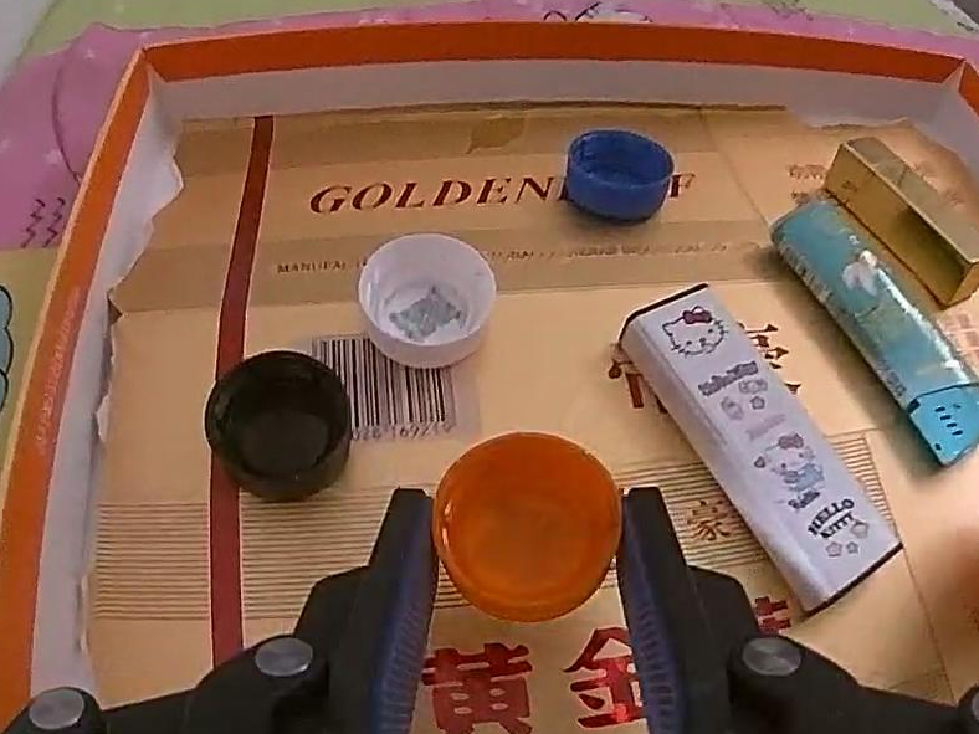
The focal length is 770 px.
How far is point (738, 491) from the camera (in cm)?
15.4
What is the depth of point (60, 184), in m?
0.209
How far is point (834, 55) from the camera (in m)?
0.248
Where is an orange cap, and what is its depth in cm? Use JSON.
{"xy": [528, 513], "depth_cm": 12.3}
